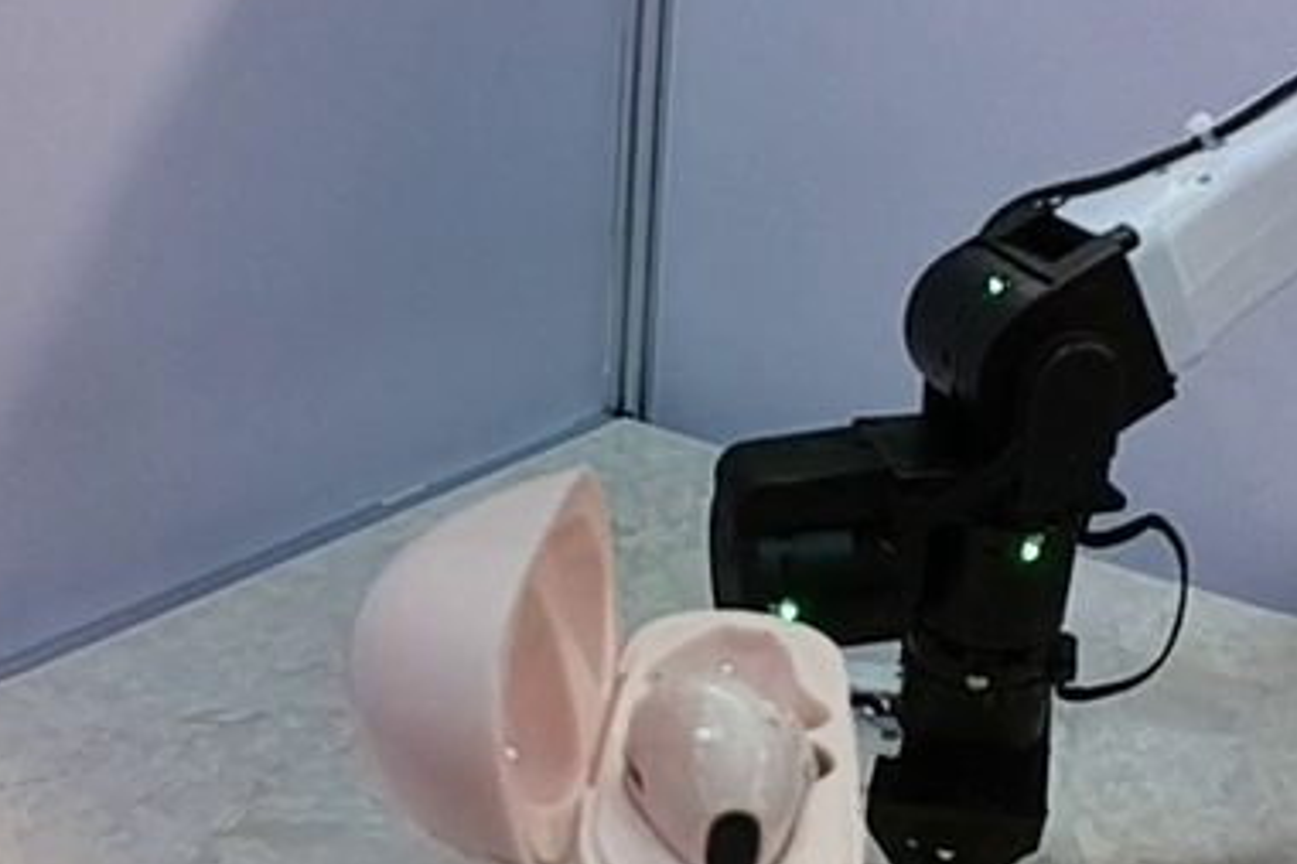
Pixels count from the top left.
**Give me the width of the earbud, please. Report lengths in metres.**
My estimate is 0.013 m.

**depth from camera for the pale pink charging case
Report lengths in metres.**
Looks like 0.074 m.

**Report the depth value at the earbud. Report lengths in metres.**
About 0.077 m from the camera.

